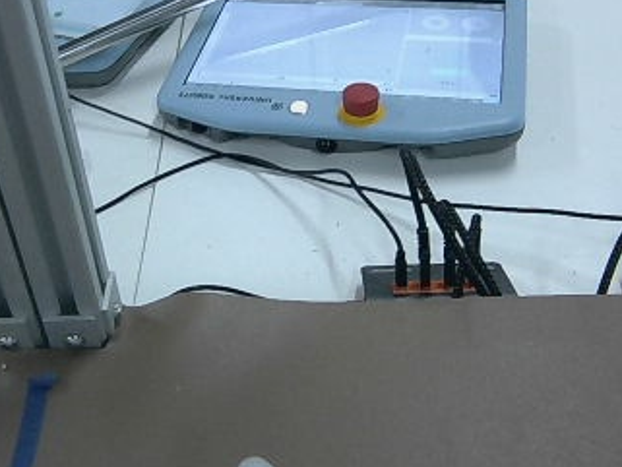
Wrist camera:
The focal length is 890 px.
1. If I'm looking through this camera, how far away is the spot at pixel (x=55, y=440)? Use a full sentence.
Along the camera's viewing axis, the spot at pixel (x=55, y=440) is 408mm out.
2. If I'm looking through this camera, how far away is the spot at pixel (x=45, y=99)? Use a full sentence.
Along the camera's viewing axis, the spot at pixel (x=45, y=99) is 342mm out.
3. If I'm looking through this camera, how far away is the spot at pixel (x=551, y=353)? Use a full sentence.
Along the camera's viewing axis, the spot at pixel (x=551, y=353) is 439mm out.
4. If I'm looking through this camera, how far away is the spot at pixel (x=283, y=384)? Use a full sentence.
Along the camera's viewing axis, the spot at pixel (x=283, y=384) is 428mm out.
